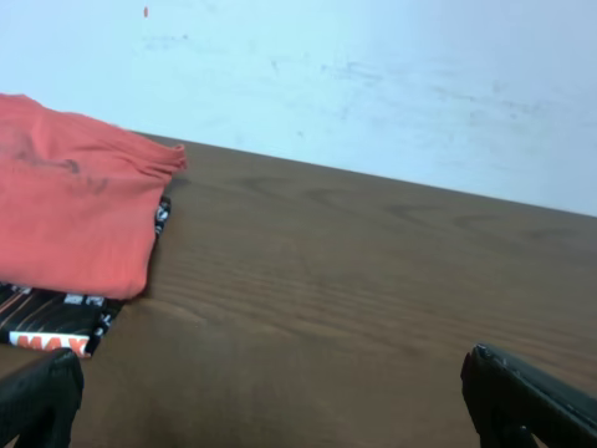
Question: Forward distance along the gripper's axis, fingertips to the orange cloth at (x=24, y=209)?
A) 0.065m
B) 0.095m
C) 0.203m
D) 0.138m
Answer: C

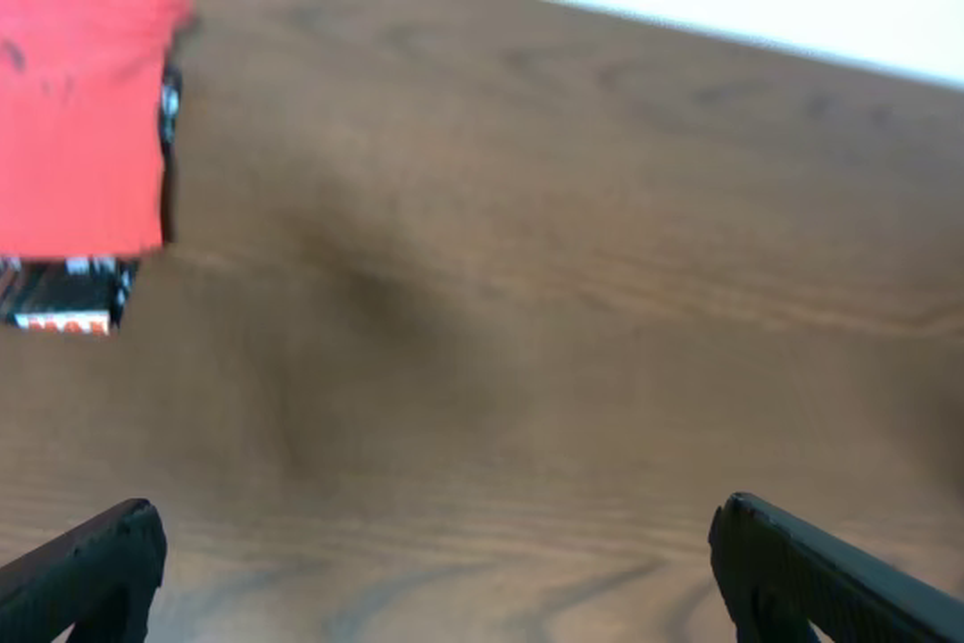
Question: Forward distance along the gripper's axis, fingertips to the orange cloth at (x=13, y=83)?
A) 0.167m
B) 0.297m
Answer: B

